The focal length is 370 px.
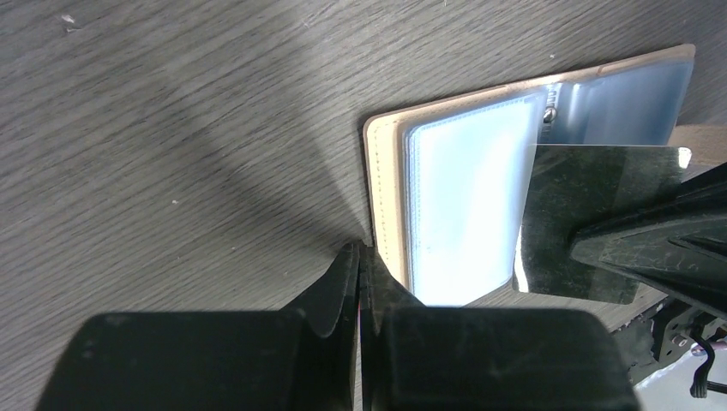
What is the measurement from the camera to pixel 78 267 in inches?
4.53

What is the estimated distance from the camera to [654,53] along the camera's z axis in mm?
159

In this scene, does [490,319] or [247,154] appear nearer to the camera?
[490,319]

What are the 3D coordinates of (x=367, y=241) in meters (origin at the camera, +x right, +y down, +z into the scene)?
(0.002, 0.015, 0.151)

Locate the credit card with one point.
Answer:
(586, 218)

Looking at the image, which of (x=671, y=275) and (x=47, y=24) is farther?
(x=671, y=275)

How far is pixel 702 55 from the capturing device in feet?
0.563

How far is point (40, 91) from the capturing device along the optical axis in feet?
0.301

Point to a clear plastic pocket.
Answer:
(467, 201)

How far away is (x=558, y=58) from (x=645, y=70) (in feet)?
0.147

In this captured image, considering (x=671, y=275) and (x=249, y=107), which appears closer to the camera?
(x=249, y=107)

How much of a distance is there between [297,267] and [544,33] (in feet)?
0.422

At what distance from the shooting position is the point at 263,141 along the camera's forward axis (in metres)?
0.118

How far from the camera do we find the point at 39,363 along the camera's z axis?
12.5 cm

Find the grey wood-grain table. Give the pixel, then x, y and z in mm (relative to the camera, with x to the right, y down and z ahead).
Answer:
(171, 128), at (-55, -22, 106)

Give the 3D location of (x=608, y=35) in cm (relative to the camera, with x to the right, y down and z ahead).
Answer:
(9.8, -6.9, 14.7)

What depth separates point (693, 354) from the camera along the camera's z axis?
14.13 inches

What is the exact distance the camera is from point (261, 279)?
14.2cm

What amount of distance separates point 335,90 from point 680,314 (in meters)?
0.332

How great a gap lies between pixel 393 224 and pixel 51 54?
113mm
